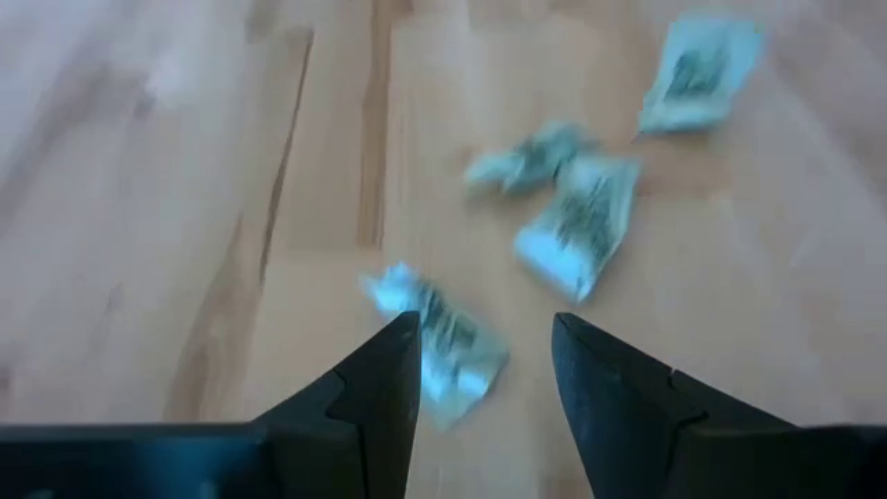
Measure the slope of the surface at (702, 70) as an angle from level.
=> 44°.
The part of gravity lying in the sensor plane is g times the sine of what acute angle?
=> 34°.
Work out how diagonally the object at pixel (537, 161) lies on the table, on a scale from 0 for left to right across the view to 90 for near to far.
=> 34°.
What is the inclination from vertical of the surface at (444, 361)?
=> 78°.
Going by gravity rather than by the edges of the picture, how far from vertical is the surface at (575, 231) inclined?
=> 79°.
